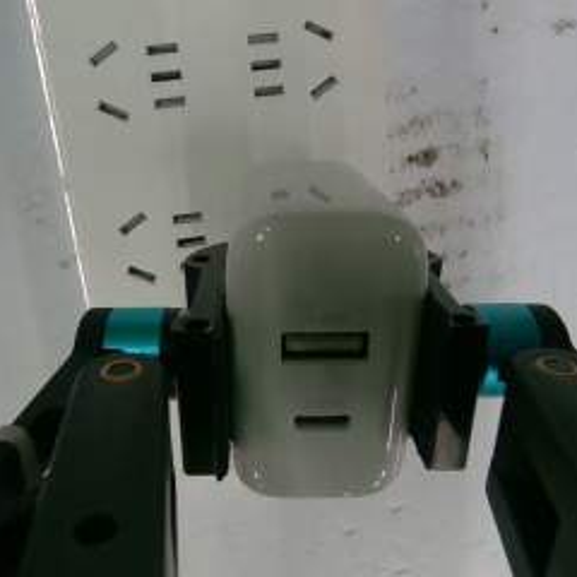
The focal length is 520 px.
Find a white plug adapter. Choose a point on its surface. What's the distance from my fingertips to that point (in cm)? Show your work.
Where the fingertips would meet: pixel (297, 328), depth ≈ 11.2 cm
White plug adapter: pixel (325, 268), depth ≈ 8.2 cm
Forward = object depth − fingertip depth = 8.2 − 11.2 = -3.0 cm
Right of the fingertips ≈ 0.2 cm
Down from the fingertips ≈ -1.2 cm
Distance = √(forward² + right² + down²) = √((-3.0)² + 0.2² + (-1.2)²) = 3.2 cm
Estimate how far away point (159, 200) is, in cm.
13.7
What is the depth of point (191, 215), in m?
0.139
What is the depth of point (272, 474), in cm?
9.5
